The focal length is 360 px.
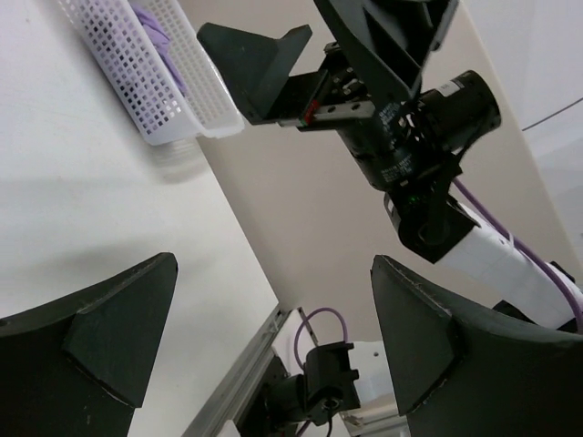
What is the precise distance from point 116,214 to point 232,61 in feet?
0.845

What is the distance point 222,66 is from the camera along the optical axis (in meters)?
0.258

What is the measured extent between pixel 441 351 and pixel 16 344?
0.087 metres

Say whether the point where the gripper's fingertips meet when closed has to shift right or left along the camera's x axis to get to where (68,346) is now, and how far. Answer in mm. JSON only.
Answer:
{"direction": "left", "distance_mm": 43}

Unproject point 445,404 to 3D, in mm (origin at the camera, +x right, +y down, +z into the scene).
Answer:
(37, 41, 80)

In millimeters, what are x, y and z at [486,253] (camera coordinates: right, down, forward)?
(200, 31, 351)

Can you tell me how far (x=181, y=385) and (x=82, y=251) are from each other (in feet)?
0.598

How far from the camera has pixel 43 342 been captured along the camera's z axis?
0.231 feet

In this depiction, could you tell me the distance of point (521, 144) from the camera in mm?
652

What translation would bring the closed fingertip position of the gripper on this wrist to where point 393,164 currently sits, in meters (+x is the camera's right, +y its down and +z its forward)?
(0.102, -0.068, 0.169)

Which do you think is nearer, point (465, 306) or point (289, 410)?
point (465, 306)

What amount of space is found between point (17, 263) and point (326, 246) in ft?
1.892

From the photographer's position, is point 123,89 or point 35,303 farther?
point 123,89

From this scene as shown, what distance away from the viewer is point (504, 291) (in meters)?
0.371

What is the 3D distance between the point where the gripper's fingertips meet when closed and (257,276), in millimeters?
580

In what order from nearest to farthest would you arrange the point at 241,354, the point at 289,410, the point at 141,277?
the point at 141,277 < the point at 289,410 < the point at 241,354

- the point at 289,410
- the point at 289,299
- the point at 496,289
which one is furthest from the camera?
the point at 289,299

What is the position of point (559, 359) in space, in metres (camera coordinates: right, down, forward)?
(0.037, 0.018, 0.047)

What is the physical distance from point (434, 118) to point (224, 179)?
55.6 cm

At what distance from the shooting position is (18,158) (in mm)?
338

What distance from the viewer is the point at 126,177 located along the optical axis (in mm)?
477

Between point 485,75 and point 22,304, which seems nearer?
point 22,304

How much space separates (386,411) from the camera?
780 millimetres

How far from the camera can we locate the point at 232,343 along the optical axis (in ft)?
1.743

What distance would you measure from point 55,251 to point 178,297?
0.168 metres

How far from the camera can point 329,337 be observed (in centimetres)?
83.8

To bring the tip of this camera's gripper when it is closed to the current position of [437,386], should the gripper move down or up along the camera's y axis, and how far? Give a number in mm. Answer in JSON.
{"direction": "down", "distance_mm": 23}
